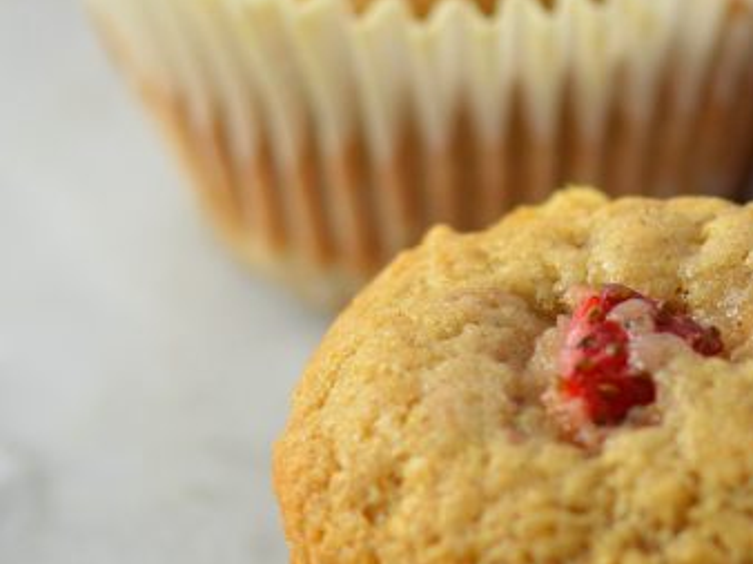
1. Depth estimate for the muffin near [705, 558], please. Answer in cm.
31.4 cm
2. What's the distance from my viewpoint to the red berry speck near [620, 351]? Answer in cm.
32.9 cm
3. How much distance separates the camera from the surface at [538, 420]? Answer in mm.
328 mm
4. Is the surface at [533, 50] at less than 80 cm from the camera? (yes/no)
yes
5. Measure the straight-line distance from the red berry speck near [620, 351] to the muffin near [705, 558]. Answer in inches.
0.9 in
